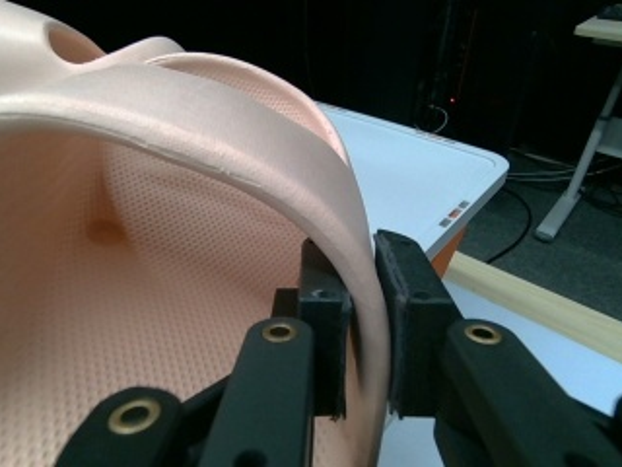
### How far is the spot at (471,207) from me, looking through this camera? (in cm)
Roughly 26.5 cm from the viewpoint.

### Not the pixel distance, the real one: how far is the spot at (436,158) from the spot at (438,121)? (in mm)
I'd say 1732 mm.

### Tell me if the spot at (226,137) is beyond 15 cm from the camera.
No

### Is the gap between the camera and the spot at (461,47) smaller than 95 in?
Yes

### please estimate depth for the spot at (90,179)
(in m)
That's 0.168 m.

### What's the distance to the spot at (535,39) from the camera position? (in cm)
It's roughly 133.9 cm from the lens.

